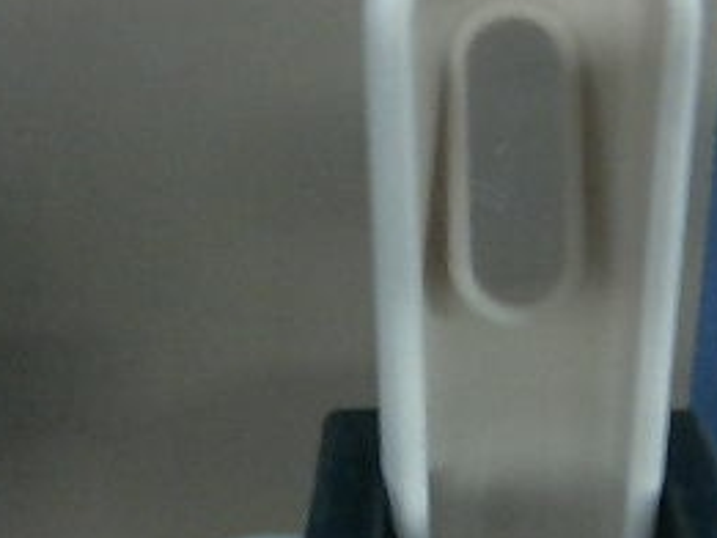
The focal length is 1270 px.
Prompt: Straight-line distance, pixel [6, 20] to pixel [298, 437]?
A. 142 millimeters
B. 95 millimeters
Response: B

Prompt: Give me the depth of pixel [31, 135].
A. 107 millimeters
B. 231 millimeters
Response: B

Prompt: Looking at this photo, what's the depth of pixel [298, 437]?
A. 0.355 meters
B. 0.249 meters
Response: B

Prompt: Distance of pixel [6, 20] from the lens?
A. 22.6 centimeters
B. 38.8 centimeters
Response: A

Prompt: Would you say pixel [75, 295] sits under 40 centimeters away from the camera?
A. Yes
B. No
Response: A

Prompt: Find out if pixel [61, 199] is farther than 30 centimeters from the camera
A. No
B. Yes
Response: A

